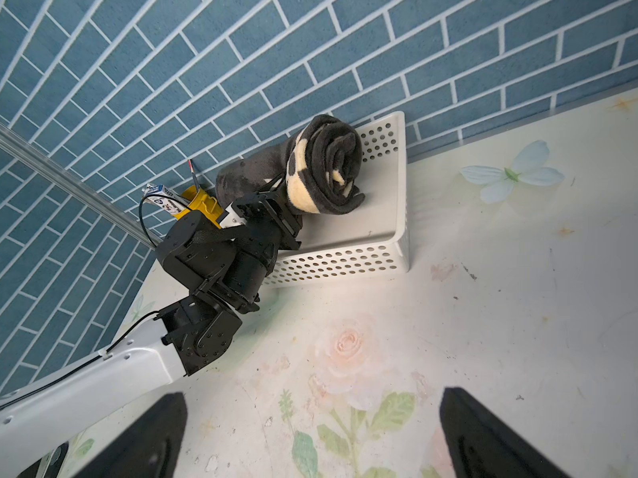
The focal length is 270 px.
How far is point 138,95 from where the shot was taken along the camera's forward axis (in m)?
0.494

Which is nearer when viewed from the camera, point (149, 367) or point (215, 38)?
point (149, 367)

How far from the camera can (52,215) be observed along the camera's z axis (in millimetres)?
644

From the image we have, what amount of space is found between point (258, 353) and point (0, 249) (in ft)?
2.137

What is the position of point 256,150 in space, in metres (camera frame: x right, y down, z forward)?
(-0.132, -0.173, 0.560)

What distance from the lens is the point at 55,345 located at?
60.6 cm

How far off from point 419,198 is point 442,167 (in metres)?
0.067

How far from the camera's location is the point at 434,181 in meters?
0.448

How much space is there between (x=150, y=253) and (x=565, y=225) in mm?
973

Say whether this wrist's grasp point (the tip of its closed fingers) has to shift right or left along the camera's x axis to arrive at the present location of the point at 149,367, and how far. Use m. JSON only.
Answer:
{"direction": "left", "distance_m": 0.176}

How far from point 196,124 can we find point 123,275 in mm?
517

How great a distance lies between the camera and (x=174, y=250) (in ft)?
0.918

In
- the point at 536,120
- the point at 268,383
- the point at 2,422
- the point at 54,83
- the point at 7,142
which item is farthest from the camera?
the point at 7,142

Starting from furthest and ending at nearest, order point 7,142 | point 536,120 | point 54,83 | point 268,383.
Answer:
point 7,142
point 54,83
point 536,120
point 268,383

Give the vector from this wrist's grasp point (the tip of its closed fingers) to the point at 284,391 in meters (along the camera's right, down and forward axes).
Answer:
(-0.044, 0.145, 0.272)

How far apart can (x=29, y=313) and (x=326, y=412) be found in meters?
0.726

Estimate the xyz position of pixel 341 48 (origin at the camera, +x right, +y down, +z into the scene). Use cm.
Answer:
(3.2, -26.3, 40.6)

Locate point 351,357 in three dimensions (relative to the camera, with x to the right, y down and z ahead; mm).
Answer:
(41, 144, 349)

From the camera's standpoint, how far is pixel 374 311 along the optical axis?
37.0 cm

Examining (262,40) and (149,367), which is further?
(262,40)

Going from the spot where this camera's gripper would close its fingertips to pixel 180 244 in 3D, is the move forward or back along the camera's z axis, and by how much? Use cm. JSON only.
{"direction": "forward", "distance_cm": 18.7}

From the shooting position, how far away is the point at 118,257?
0.756m

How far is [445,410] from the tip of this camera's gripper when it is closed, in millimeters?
51

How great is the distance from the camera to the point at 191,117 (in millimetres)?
518

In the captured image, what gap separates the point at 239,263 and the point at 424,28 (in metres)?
0.383

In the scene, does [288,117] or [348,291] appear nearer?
[348,291]

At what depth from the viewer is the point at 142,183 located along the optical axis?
2.262ft
